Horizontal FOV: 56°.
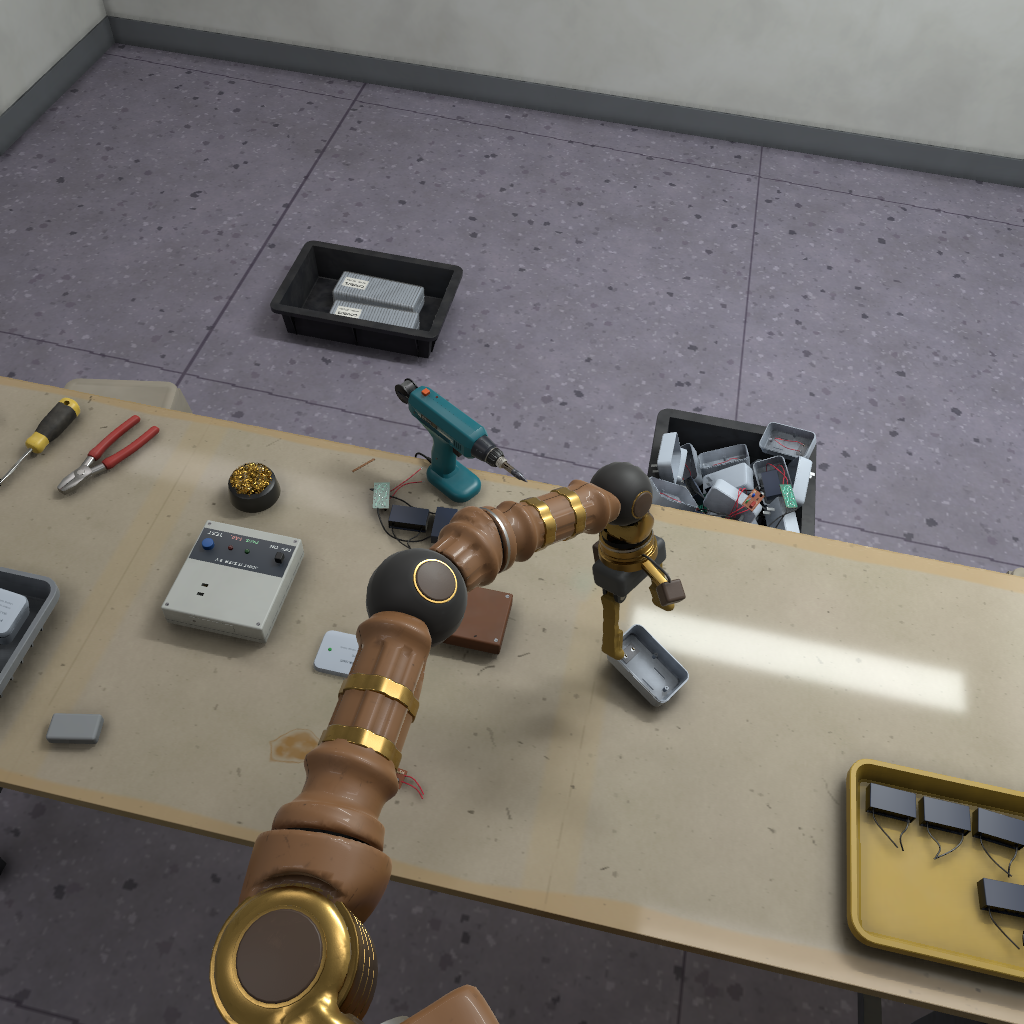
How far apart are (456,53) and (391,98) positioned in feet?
0.956

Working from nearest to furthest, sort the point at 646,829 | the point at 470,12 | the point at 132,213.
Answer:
the point at 646,829
the point at 132,213
the point at 470,12

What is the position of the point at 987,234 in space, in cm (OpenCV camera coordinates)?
(159.4, -93.0, 321.0)

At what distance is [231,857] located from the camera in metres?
1.825

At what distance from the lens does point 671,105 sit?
343.5cm

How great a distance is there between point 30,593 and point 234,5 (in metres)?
2.982

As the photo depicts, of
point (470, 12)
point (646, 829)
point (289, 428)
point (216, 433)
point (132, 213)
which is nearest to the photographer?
point (646, 829)

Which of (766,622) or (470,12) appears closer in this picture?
(766,622)

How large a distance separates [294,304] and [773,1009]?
6.941 ft

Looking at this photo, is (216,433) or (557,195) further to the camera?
(557,195)

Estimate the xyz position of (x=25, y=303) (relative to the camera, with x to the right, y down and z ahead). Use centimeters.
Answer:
(-140.4, -60.2, 276.3)

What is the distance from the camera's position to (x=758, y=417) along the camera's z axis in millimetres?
2623

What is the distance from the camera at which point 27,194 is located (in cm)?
308.5

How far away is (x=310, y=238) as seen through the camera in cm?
301.6

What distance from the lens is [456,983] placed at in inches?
67.25

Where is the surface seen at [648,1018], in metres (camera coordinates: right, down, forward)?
(0.241, 0.893, 1.688)

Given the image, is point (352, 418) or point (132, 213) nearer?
point (352, 418)

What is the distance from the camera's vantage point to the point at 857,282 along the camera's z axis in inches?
118.67

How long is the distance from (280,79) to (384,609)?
3.330 metres

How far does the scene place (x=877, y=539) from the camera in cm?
238.0

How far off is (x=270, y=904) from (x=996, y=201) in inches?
138.33

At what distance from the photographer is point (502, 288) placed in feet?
9.548

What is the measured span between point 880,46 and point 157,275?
2.432 metres
